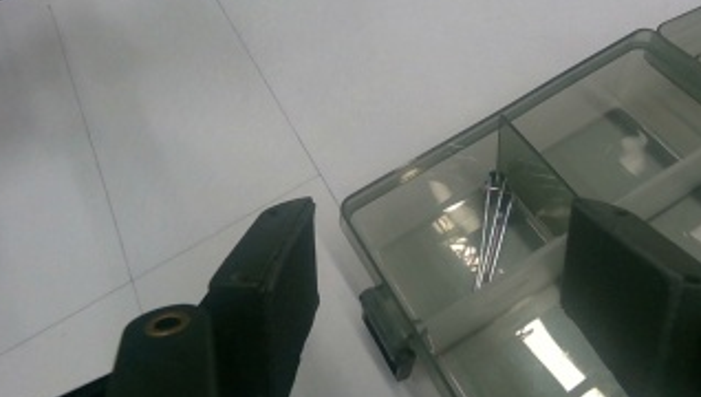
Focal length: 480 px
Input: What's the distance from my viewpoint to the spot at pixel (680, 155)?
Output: Around 181 millimeters.
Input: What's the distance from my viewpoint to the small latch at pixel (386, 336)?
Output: Around 147 millimeters.
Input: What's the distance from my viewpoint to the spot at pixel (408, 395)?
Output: Around 163 millimeters.
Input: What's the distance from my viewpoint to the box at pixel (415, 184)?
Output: Around 166 millimeters.
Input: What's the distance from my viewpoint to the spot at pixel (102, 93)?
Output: Around 278 millimeters.
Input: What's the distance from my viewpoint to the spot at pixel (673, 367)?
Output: Around 66 millimeters.
